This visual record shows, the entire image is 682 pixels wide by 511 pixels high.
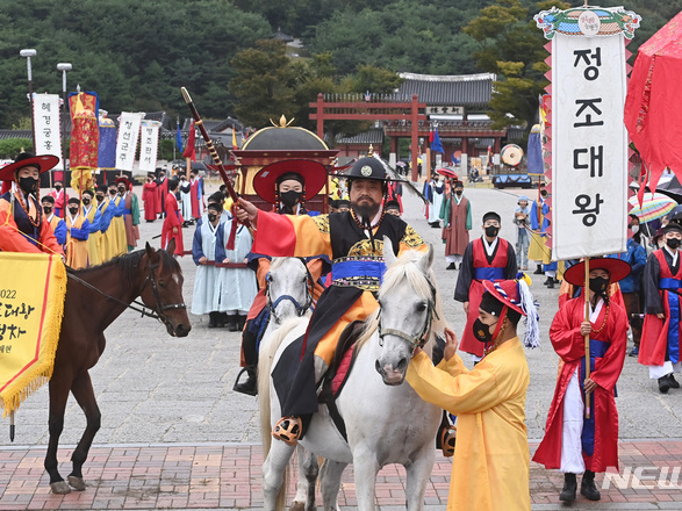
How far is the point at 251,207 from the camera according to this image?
547 cm

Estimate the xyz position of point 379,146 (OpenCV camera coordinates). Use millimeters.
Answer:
(2857, -8095, 69959)

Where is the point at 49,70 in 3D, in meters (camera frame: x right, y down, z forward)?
(-24.17, -15.36, 78.34)

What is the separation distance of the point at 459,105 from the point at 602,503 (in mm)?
71062

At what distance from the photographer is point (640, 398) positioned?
938 cm

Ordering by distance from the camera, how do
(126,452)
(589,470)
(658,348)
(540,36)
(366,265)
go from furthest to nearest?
(540,36), (658,348), (126,452), (589,470), (366,265)

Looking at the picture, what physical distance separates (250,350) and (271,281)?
1.04 meters

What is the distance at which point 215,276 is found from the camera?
14.0 m

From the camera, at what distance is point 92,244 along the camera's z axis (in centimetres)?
1988

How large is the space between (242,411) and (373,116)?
38.9 metres

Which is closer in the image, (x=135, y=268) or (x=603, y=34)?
(x=603, y=34)

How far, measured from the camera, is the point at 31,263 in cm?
698

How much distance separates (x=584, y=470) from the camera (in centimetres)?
648

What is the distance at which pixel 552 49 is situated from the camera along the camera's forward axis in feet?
19.7

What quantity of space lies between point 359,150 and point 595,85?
64.7 m

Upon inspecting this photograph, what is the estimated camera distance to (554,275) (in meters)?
17.6

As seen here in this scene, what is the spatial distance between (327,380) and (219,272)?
8996 millimetres

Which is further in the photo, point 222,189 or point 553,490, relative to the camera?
point 222,189

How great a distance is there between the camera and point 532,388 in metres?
9.82

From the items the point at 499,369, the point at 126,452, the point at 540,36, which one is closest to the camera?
the point at 499,369

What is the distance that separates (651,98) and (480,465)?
2416 mm

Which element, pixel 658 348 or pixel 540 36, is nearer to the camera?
pixel 658 348

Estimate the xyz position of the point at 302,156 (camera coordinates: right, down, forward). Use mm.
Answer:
(-609, -1579, 14944)
